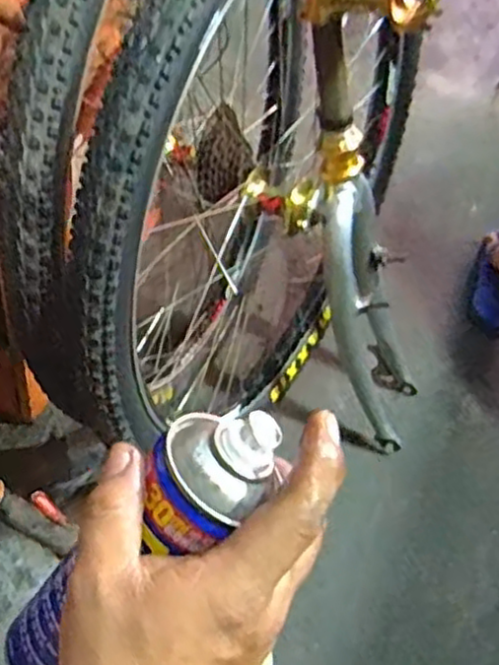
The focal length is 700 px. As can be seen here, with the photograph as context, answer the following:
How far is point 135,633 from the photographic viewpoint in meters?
0.270

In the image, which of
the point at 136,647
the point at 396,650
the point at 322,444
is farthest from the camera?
the point at 396,650

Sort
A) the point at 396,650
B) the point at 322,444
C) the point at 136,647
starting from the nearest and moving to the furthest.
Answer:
the point at 136,647, the point at 322,444, the point at 396,650

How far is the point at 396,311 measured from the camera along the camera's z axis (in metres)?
1.143

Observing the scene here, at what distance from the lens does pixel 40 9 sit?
514 mm

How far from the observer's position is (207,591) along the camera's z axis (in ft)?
0.904

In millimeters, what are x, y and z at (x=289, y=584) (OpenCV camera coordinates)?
(16, 109, 304)

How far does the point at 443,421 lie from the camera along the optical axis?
1105 millimetres

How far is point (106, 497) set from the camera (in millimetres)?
293

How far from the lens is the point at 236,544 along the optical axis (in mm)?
286

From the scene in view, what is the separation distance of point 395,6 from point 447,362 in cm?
62.4

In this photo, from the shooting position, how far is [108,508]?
0.290 meters

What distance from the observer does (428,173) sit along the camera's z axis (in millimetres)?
1379

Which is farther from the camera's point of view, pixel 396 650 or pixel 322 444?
pixel 396 650

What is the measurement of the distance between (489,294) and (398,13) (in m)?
0.653

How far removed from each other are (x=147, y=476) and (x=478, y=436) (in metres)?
0.850

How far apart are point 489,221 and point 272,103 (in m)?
0.552

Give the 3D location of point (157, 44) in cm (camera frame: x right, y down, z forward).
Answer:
(-6.7, -19.9, 49.8)

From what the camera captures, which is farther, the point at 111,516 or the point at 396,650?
the point at 396,650

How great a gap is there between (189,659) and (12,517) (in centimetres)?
33.9

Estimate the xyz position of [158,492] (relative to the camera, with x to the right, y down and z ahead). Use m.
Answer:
(-0.041, 0.071, 0.303)

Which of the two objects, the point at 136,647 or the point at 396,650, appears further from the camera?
the point at 396,650

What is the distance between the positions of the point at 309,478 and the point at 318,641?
0.698m
